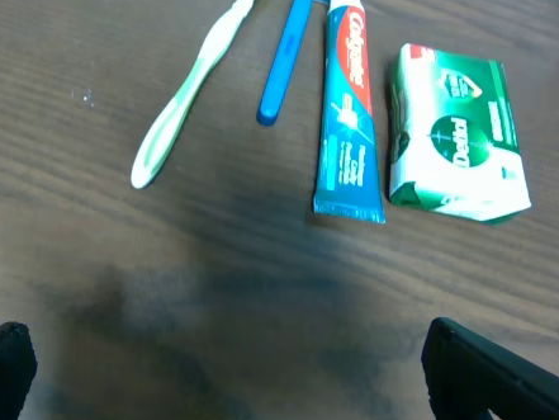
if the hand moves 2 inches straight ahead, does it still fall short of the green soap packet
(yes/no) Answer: yes
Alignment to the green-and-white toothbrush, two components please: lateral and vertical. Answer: Adjust 1.1 inches left and 0.4 inches up.
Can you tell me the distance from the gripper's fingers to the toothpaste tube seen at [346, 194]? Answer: It's 4.5 inches.
